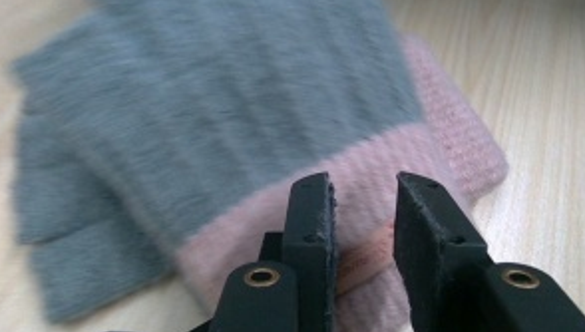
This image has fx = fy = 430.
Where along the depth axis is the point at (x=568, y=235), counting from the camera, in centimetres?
15.9 centimetres

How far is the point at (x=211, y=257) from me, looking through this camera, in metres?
0.101 metres

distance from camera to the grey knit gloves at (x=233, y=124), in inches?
5.0 inches

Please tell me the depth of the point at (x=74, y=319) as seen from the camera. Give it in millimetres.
128 millimetres

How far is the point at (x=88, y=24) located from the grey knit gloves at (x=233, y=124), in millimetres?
49 millimetres

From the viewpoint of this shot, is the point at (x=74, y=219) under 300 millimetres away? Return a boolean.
True

